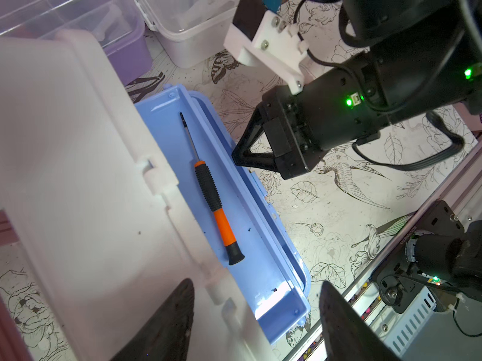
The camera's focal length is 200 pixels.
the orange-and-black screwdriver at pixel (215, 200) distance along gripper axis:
16 centimetres
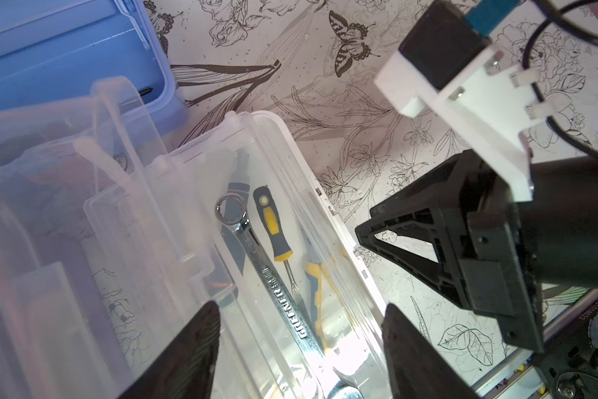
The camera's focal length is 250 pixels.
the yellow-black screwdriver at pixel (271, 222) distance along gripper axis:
15 centimetres
